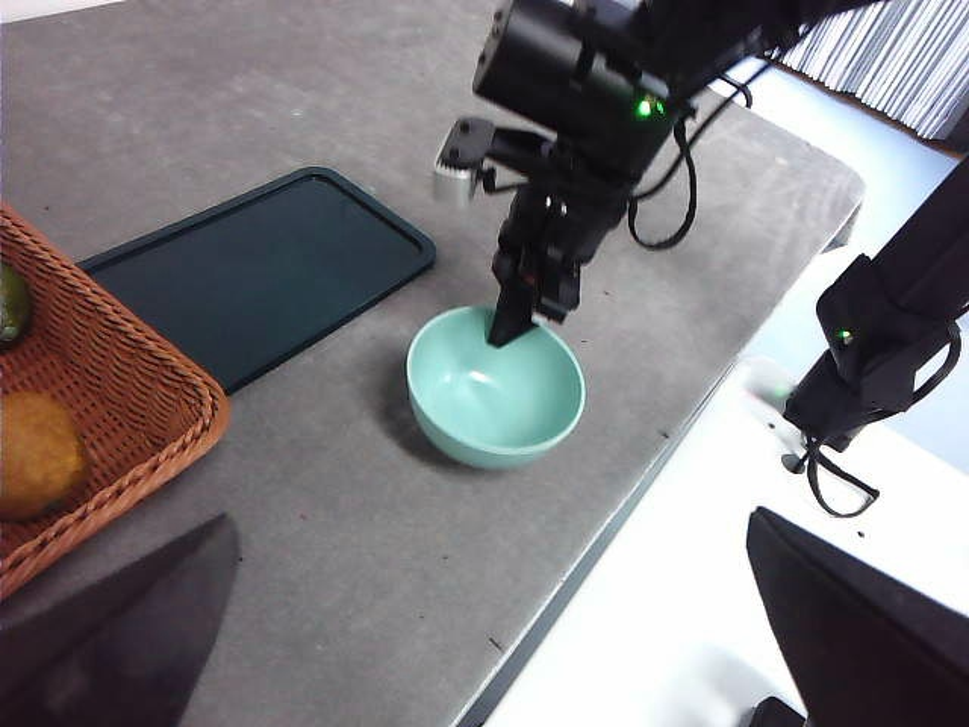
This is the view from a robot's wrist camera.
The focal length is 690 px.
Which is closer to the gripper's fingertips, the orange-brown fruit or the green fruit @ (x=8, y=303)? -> The orange-brown fruit.
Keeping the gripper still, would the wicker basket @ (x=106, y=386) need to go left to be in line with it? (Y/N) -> N.
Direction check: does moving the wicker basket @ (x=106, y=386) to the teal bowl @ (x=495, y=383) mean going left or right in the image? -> Right.
